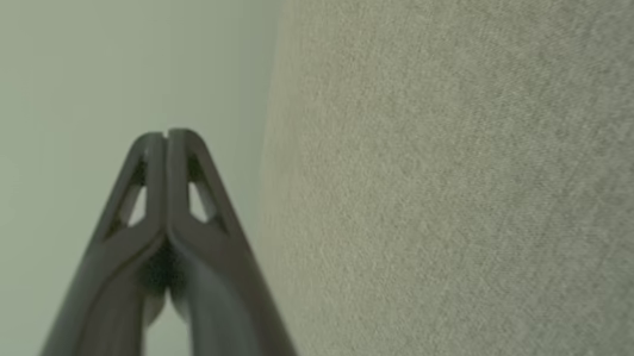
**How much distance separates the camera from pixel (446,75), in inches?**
Estimated at 9.2 in.

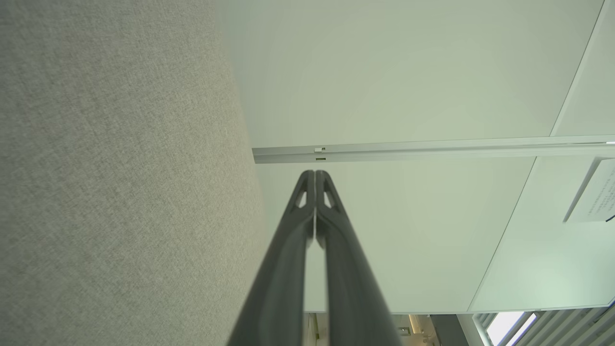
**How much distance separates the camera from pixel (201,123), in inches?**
Estimated at 10.5 in.

